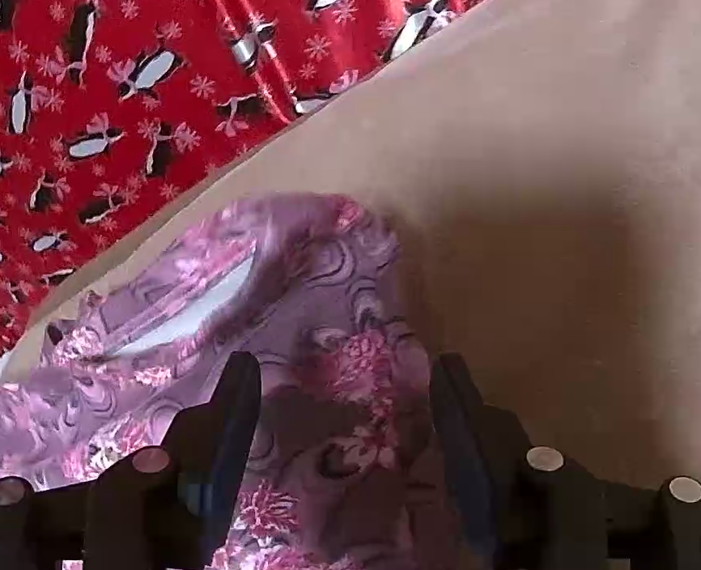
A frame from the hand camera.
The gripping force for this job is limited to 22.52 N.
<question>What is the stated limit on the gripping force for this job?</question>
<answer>22.52 N</answer>
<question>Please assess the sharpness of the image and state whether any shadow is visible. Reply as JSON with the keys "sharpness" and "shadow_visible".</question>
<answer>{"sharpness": "somewhat soft", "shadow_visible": true}</answer>
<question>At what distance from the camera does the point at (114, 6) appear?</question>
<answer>24 cm.</answer>
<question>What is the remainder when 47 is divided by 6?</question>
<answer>The remainder is 5.</answer>
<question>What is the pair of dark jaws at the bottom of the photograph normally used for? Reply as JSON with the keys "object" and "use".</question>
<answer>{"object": "gripper jaws", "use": "grasping and holding objects"}</answer>
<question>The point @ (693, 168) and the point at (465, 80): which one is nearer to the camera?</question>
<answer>The point @ (693, 168).</answer>
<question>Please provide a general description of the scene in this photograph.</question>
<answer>A purple fabric item with pink floral designs and dark swirls lies on a plain tan surface, between the two dark jaws of a gripper. Shiny red material decorated with penguins and snowflakes fills the upper left corner. A broad shadow falls across the tan surface on the right.</answer>
